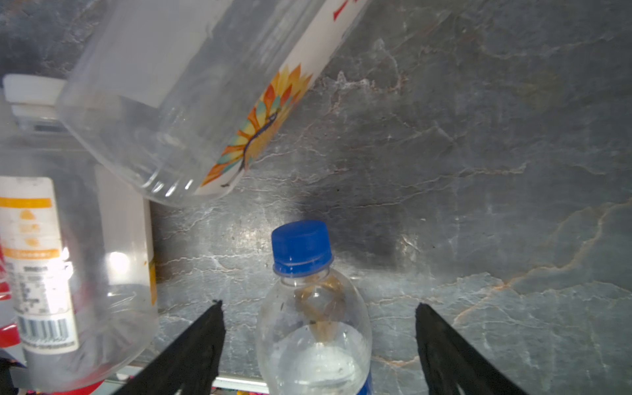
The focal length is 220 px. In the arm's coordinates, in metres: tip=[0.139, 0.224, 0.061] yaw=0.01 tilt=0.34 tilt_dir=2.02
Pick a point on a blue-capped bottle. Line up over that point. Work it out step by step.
Blue-capped bottle: pixel (313, 341)
Going straight down, the gripper lands at: (321, 293)
Error right in the image ≈ -0.002 m
Error up in the image ≈ -0.018 m
Image right, in the arm's axes = (cos(yaw), sin(yaw)) = (cos(0.01), sin(0.01)) = (1.000, 0.010)
Image up, in the arm's axes = (-sin(yaw), cos(yaw)) = (-0.010, 1.000)
Move = error right × image right + error up × image up = -0.002 × (1.000, 0.010) + (-0.018) × (-0.010, 1.000) = (-0.002, -0.018) m
Goal = tip + move = (0.139, 0.224) + (-0.002, -0.018) = (0.137, 0.206) m
Distance to move = √((-0.002)² + (-0.018)²) = 0.018 m
Lined up already (within 0.02 m)? 0.018 < 0.02, so yes
